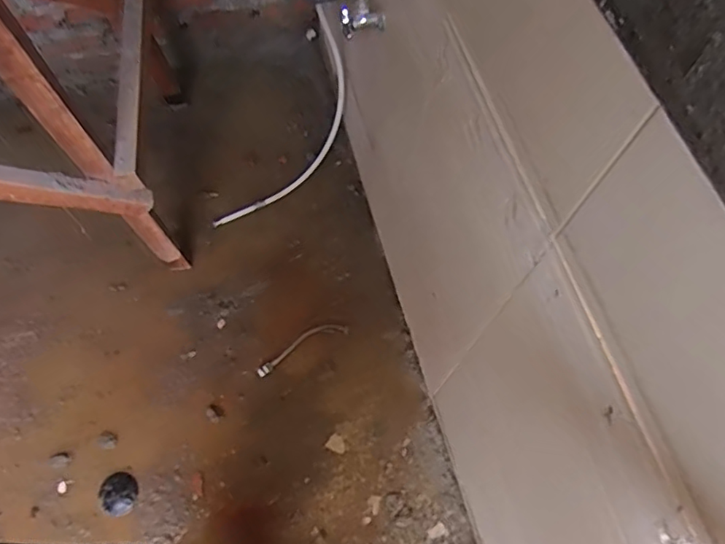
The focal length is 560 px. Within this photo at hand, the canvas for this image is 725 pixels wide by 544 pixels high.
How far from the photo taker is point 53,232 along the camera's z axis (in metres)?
1.324

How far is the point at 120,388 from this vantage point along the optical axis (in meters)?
1.277

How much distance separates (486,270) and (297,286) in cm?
70.6

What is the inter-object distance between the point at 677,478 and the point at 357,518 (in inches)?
33.87

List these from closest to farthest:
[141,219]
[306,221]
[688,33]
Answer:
[688,33], [141,219], [306,221]

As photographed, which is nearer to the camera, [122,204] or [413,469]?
[122,204]

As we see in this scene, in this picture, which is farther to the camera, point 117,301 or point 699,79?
point 117,301

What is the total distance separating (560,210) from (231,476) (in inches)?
37.58

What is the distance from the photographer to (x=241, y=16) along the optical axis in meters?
1.570

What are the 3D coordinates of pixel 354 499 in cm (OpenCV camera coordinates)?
(-1.9, 48.8, 124.3)

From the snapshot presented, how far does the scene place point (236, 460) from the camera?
4.059 ft

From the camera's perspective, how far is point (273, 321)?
1375 mm

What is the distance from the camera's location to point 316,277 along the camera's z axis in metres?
1.433

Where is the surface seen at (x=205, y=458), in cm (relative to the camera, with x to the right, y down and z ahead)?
(-34.4, 40.5, 123.6)

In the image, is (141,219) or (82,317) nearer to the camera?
(141,219)

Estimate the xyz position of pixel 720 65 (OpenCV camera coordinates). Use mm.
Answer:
(215, -124, 345)

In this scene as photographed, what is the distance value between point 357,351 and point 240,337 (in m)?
0.283

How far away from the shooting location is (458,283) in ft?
3.078

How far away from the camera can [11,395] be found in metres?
1.238

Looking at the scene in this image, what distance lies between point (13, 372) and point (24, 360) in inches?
1.28

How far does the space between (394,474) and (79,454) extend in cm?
68.3

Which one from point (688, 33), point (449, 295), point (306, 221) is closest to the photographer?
point (688, 33)

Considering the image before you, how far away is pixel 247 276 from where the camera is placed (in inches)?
56.00
